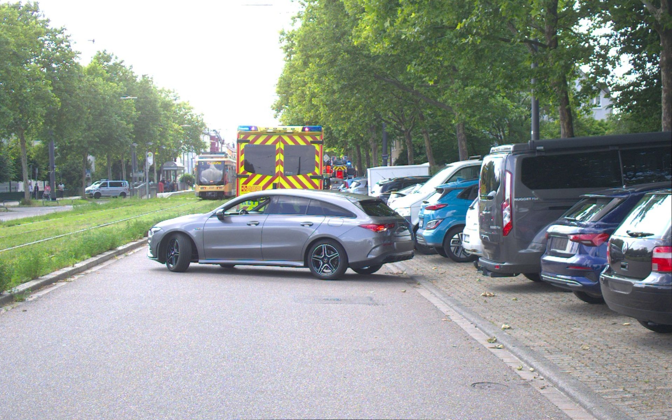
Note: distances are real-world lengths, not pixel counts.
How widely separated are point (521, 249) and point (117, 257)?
30.5ft

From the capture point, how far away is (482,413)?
8.10 meters

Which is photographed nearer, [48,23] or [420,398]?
[420,398]

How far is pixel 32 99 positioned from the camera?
75.6 meters

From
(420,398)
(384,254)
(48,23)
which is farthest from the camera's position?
(48,23)

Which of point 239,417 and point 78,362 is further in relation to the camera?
point 78,362

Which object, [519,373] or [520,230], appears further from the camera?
[520,230]

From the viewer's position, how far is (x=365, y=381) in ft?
31.0

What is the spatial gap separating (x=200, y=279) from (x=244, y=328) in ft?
21.0

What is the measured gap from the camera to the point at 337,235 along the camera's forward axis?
1902 centimetres

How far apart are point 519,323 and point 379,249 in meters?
5.93

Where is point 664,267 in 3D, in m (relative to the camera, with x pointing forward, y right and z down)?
(10.16, 2.80, 0.52)

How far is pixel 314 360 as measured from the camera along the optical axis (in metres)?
10.6

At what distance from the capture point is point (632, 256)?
1061 cm

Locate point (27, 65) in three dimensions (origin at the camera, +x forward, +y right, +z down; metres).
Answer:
(74.78, -19.11, -8.66)

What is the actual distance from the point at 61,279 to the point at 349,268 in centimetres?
456

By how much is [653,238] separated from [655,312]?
0.72m

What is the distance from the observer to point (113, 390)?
887 cm

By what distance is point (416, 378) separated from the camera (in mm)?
9634

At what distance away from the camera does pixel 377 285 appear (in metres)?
18.3

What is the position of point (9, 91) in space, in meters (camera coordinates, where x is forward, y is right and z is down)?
(73.04, -19.76, -6.93)

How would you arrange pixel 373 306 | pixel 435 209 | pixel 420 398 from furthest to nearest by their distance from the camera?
pixel 435 209, pixel 373 306, pixel 420 398

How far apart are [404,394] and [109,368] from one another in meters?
2.73
